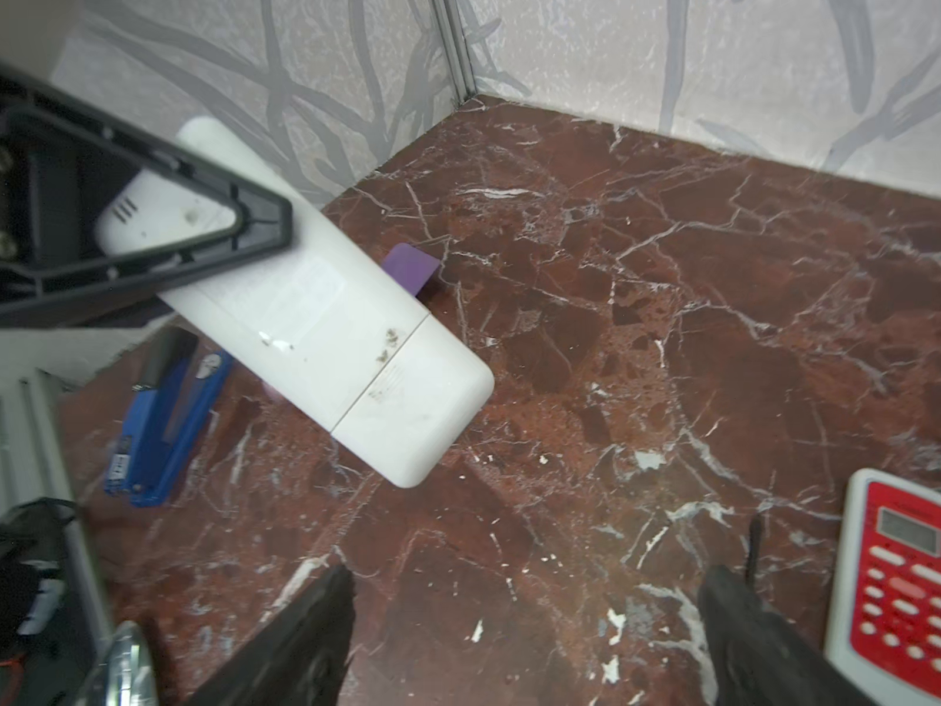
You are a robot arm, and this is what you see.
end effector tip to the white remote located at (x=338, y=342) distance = 93 mm
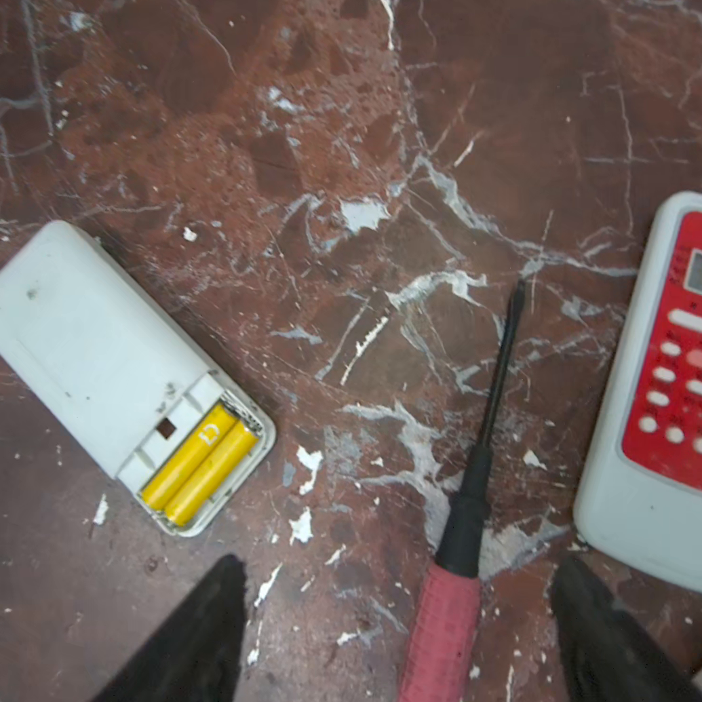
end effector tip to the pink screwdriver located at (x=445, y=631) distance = 81 mm
